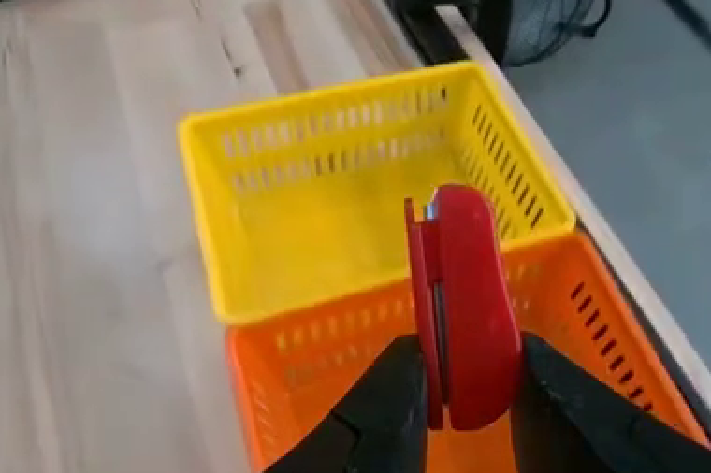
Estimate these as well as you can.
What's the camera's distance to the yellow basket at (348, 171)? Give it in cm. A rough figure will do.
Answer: It's about 32 cm away.
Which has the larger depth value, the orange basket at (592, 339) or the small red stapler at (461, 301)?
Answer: I'd go with the orange basket.
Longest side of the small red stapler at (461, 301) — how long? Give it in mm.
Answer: That's around 39 mm.
